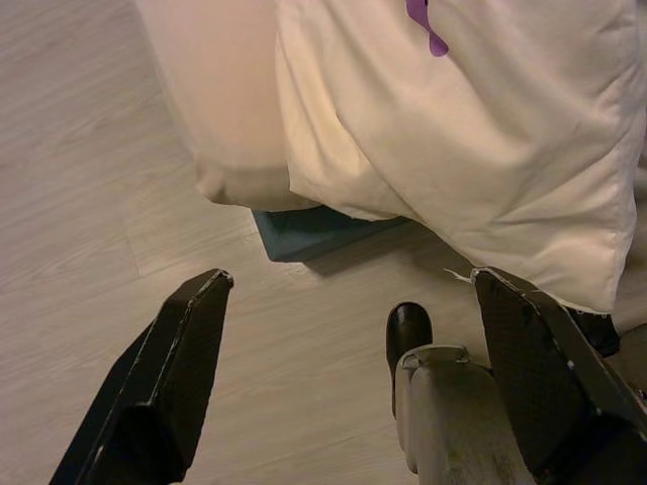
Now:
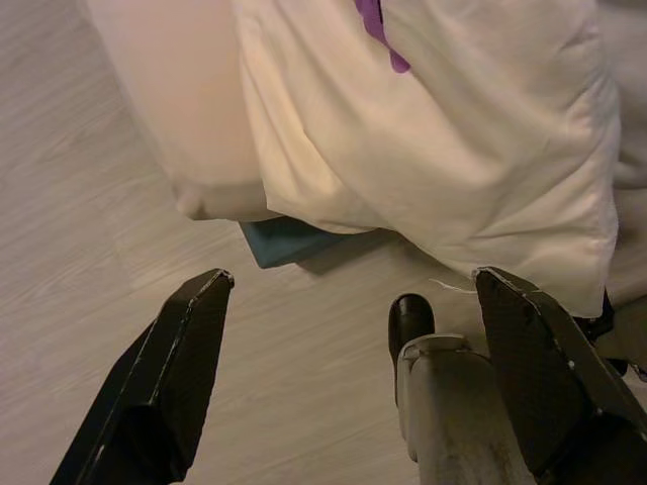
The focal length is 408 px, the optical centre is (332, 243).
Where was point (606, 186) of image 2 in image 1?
[628, 177]
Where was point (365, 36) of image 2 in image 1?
[406, 20]
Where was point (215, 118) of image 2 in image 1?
[246, 102]
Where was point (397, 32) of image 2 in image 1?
[441, 13]
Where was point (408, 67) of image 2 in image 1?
[447, 50]
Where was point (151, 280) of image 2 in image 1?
[159, 268]
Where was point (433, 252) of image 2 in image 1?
[451, 238]
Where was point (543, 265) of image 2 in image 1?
[560, 255]
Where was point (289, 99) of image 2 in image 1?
[323, 83]
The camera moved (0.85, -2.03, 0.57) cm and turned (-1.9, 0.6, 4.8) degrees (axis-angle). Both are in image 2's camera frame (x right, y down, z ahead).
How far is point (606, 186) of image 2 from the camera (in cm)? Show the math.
Same point in image 1: (628, 177)
Lens distortion: small
Corrected for the turn = (628, 177) rotated by (1.9, -0.6, -4.8) degrees = (616, 139)
Parallax in y = 139 − 186 = -47 px
Pixels from centre = 139 − 243 = -104 px
Depth = (focal length × move down − pixels from centre × move ahead) / parallax = (408 × (-2.03) − (-104) × 0.57) / (-47) = (-828.24 − (-59.28)) / (-47) = -768.96 / (-47) = 16.4 cm
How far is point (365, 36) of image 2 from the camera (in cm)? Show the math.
Same point in image 1: (406, 20)
Lens distortion: small
Corrected for the turn = (406, 20) rotated by (1.9, -0.6, -4.8) degrees = (383, -3)
Parallax in y = -3 − 36 = -39 px
Pixels from centre = -3 − 243 = -246 px
Depth = (focal length × move down − pixels from centre × move ahead) / parallax = (408 × (-2.03) − (-246) × 0.57) / (-39) = (-828.24 − (-140.22)) / (-39) = -688.02 / (-39) = 17.6 cm
